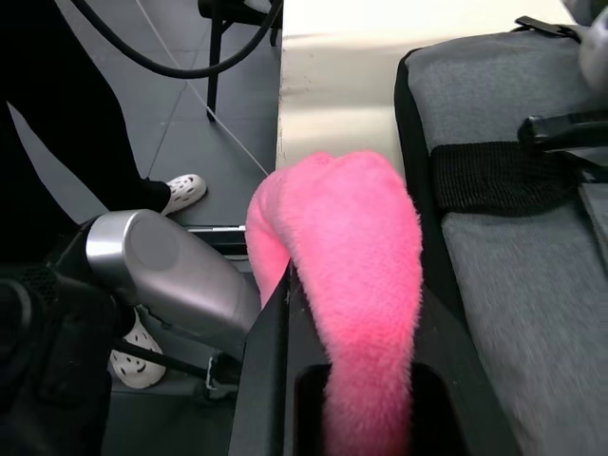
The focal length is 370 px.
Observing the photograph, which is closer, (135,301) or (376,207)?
(376,207)

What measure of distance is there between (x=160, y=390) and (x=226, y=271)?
2.077 feet

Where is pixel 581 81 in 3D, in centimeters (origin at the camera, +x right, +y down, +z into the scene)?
(13.0, -6.7, 17.2)

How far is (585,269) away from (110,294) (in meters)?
0.325

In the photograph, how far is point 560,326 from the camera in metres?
0.110

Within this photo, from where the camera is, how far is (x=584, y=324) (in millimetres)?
109

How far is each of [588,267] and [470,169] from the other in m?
0.053

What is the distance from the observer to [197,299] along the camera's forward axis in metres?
0.364

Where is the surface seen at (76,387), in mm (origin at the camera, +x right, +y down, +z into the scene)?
(-150, 107, 244)

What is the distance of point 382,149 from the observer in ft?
0.712

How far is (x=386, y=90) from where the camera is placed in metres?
0.249

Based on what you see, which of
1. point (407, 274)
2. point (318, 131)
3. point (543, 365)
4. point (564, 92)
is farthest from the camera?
point (318, 131)

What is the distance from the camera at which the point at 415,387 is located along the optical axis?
0.059 meters

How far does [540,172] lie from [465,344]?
10.8 cm

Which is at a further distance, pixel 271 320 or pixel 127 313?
pixel 127 313

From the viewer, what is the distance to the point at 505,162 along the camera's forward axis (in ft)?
0.474

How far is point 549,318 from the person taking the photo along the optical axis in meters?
0.112

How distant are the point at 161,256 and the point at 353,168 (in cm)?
30.6

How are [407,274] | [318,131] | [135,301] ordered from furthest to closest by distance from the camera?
[135,301], [318,131], [407,274]

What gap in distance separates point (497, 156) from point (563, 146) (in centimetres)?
2.2

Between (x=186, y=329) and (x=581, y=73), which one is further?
(x=186, y=329)

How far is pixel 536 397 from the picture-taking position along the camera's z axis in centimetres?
10.1

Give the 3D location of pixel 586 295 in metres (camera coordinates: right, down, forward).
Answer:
(0.088, 0.022, 0.114)
